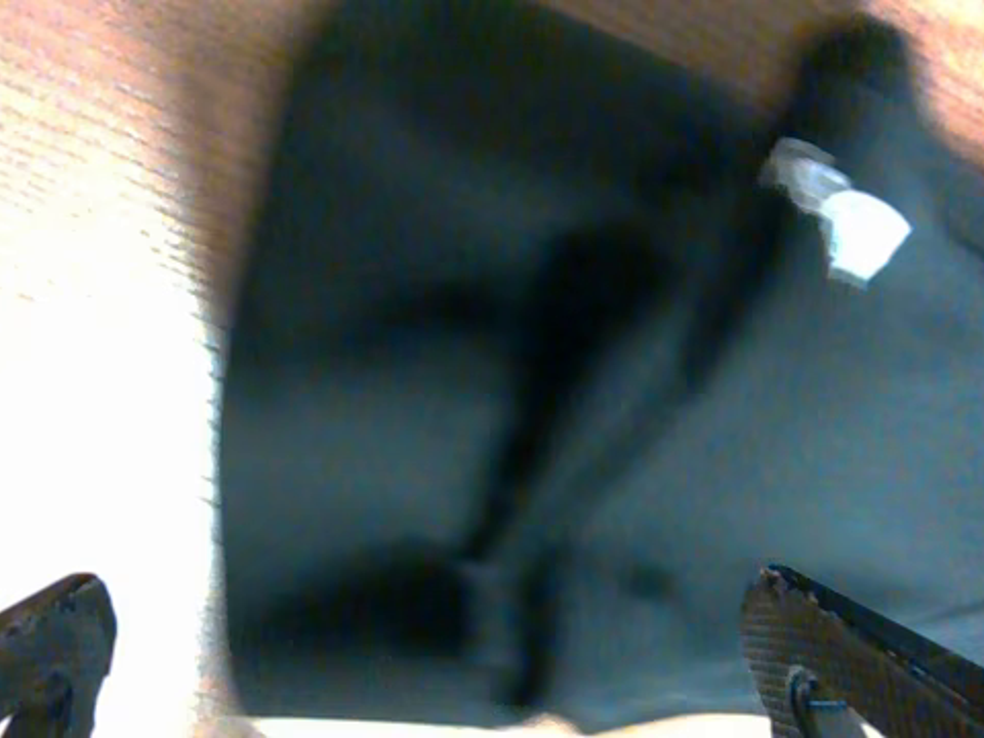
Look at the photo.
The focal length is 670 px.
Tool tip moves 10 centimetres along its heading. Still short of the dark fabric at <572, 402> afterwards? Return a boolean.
False
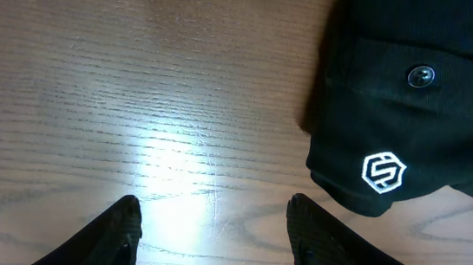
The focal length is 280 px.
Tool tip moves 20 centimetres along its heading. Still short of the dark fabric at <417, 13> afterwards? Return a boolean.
False
